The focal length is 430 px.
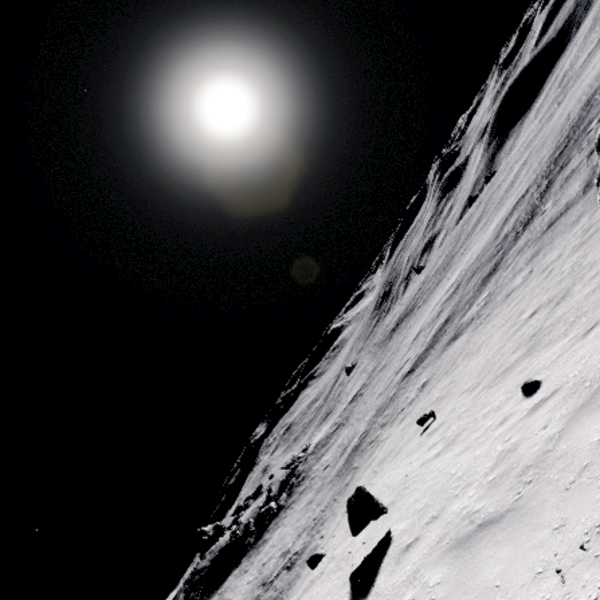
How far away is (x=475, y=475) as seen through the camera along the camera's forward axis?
4.99 meters

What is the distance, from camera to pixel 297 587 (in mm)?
15656

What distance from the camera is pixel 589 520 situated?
2.70 m

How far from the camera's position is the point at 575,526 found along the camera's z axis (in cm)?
277

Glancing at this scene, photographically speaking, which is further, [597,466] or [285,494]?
[285,494]

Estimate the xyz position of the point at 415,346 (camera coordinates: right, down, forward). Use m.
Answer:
(7.63, 3.07, 27.35)

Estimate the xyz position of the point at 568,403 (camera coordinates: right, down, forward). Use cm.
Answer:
(288, 110, 435)

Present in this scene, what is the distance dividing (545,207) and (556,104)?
19.9m

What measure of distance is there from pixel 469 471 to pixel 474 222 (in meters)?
34.4

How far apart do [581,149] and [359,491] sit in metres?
17.8

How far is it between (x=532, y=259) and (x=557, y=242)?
5.15ft

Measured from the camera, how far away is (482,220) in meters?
32.3

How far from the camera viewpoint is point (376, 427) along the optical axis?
22590 millimetres

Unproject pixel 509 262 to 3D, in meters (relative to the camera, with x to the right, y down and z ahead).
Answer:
(8.84, -1.56, 17.46)

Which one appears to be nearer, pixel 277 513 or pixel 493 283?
pixel 493 283

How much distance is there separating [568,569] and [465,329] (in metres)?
15.5

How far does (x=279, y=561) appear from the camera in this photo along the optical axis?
24277mm

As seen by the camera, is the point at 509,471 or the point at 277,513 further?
the point at 277,513

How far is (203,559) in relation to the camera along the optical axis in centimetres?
4172

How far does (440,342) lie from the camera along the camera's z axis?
2052cm

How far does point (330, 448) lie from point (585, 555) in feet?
113

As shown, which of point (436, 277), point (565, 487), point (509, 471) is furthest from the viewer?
point (436, 277)

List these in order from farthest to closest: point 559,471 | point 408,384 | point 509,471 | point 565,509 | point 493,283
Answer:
point 408,384 → point 493,283 → point 509,471 → point 559,471 → point 565,509
